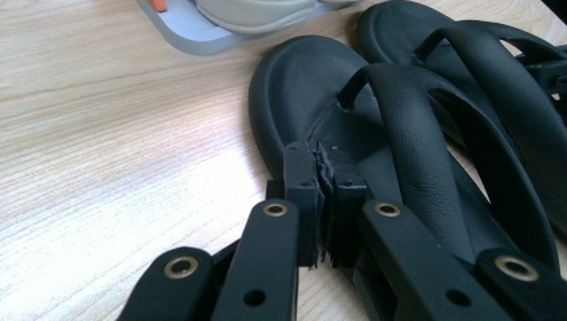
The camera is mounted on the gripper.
Taking the spot at pixel column 228, row 232 as the reference, the spot at pixel column 340, row 75 is farther away by 4.8 centimeters.
Seen from the camera, the spot at pixel column 183, row 43 lies at a depth of 18.0 centimeters.
Of the spot at pixel column 360, row 240 and the spot at pixel column 265, row 110, the one farther from the camera is the spot at pixel column 265, row 110.
The distance from the camera to the spot at pixel column 39, row 201 is 12.7 centimeters.
The straight-line distance between the spot at pixel column 360, row 240 and the spot at pixel column 228, row 232 is 8.5 centimeters.
Going straight from the spot at pixel column 39, row 201 to the spot at pixel column 183, row 43 covers 11.4 centimeters.
